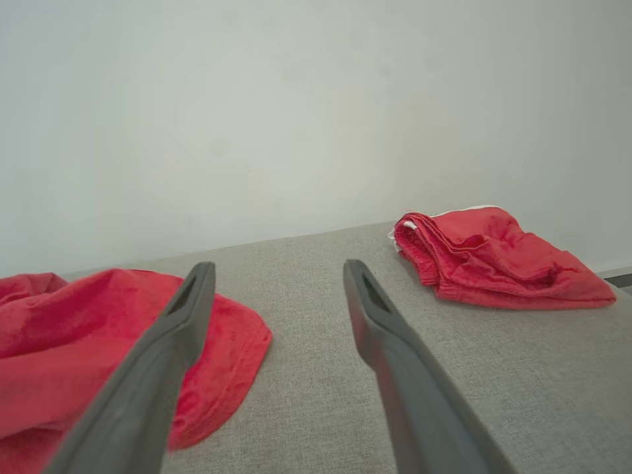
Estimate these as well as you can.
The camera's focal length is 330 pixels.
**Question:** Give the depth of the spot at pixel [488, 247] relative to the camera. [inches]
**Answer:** Approximately 10.6 inches.

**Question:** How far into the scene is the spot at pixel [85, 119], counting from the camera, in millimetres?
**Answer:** Roughly 488 millimetres from the viewpoint.

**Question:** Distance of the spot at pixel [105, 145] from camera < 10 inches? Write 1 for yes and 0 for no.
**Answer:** 0

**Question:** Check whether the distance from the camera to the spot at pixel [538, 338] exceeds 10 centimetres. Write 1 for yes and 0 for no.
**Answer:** 1

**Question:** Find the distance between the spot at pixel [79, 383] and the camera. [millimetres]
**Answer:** 163 millimetres or so.

